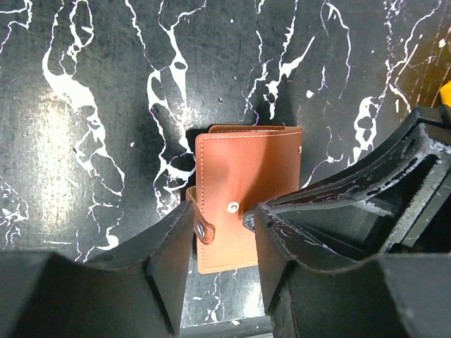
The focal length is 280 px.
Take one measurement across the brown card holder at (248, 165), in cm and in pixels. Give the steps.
Actual size ≈ 10.6 cm
Edge pixels: (239, 268), (246, 126)
Size in the image = √((246 - 239)² + (268 - 126)²) = 142 px
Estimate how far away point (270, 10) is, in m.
0.178
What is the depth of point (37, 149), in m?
0.156
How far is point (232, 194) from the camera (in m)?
0.186
